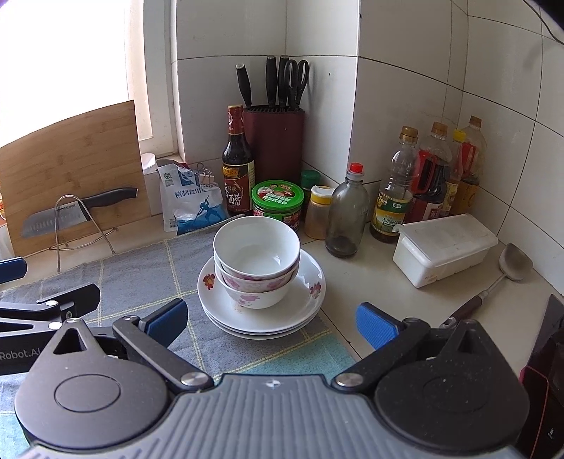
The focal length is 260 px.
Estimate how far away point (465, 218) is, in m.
0.467
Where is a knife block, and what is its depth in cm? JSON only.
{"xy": [273, 131], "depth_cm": 50.2}
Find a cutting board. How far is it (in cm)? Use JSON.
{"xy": [85, 155], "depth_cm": 40.6}
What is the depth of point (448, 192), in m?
0.491
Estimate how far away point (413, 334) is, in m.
0.078
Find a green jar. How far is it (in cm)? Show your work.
Position in the image: (279, 200)
Edge pixels: (252, 191), (300, 209)
Apparent span = sqrt((300 - 252)**2 + (209 - 191)**2) = 51 px
Physical span ~ 10.1 cm
Distance = focal length * physical span / apparent span = 260 * 10.1 / 51 = 51.5 cm
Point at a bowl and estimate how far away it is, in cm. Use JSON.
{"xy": [251, 247], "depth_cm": 35.9}
